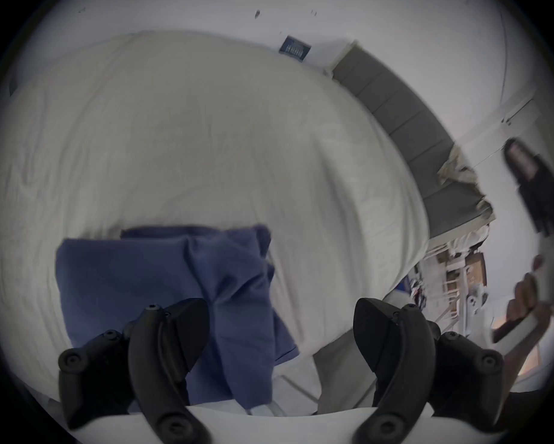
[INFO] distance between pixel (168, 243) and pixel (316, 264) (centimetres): 19.7
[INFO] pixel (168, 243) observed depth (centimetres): 15.1
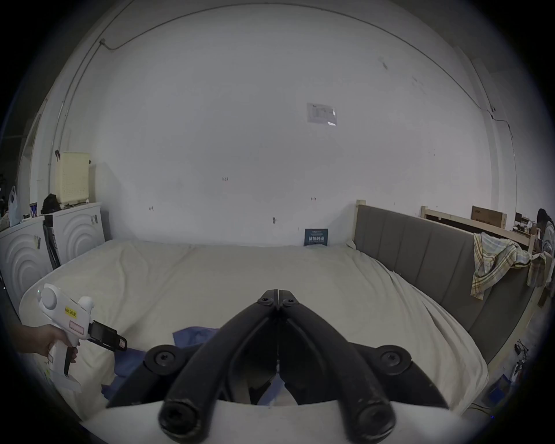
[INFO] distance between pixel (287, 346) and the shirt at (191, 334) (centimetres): 43.8
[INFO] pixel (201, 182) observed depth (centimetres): 104.8
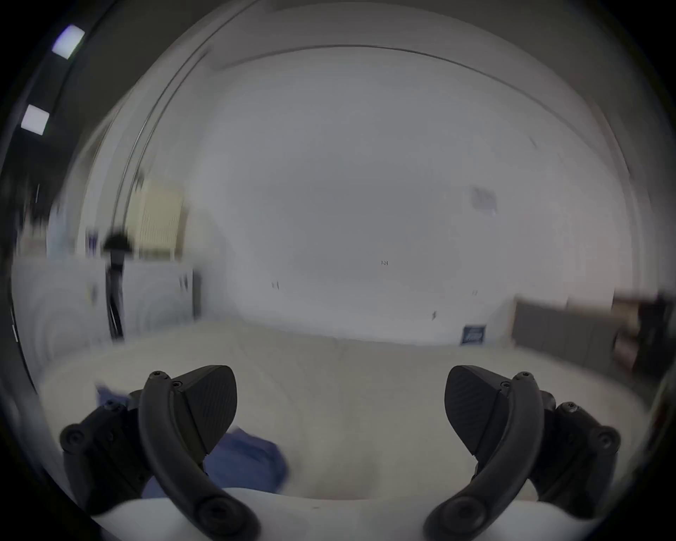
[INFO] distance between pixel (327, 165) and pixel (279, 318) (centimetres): 102.5
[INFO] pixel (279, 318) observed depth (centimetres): 119.3
